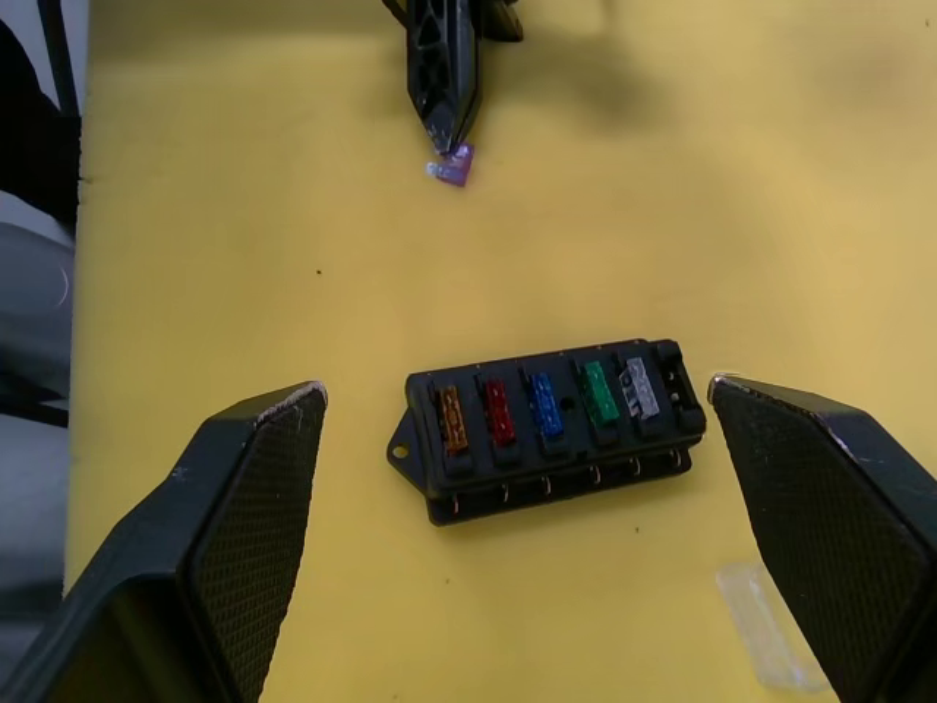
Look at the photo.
Input: If this shot were printed on clear film and looked at from the back, would the green fuse at <603, 410> appear on the left or right of the purple fuse at <454, 169>? Format: JSON
Output: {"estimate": "left"}
Input: A lid slides in horizontally and hides the purple fuse at <454, 169> only after hiding the green fuse at <603, 410>. From which side of the image does it enter: right or left? Format: JSON
Output: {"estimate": "right"}
